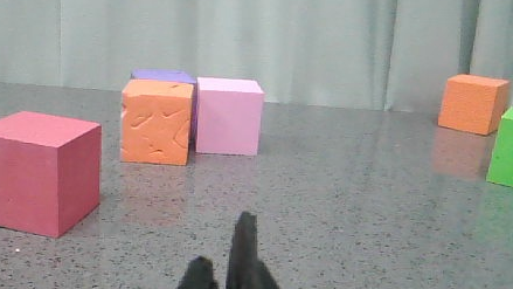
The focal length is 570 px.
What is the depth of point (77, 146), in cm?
36.6
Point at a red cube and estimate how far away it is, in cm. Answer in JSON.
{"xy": [36, 160], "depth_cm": 34.7}
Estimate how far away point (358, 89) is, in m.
0.785
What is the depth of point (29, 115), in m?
0.397
